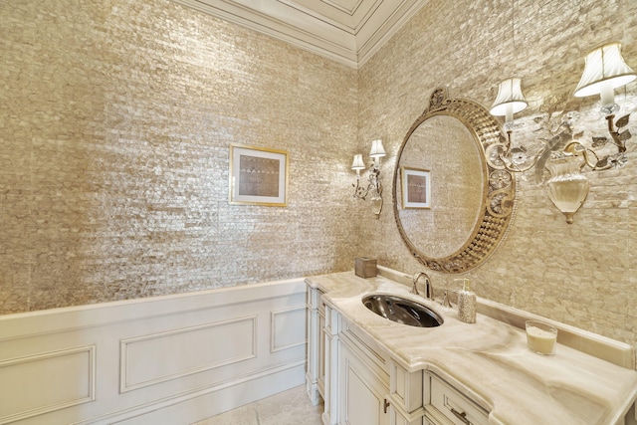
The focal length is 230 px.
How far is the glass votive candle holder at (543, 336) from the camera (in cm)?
91.2
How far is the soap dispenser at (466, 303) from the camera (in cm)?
116.2
